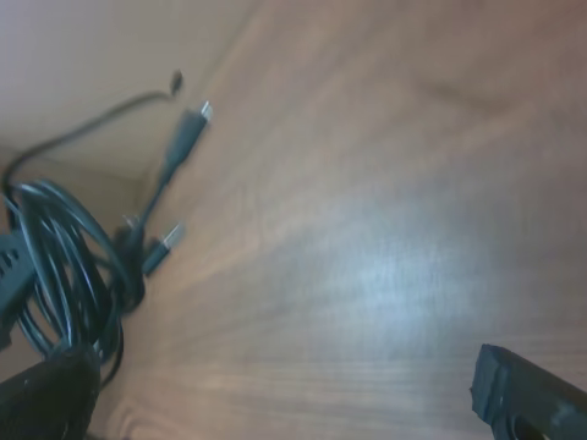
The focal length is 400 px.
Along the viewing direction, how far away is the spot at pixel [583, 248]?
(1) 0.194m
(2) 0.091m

1

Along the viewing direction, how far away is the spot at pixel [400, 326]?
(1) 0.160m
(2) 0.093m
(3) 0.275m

3

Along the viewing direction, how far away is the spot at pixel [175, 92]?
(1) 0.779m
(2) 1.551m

1

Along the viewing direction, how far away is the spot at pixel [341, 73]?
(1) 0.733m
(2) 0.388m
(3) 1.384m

2

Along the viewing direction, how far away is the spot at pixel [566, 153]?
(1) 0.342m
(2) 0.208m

2

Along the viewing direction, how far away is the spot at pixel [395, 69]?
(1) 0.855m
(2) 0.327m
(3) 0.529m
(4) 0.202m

2

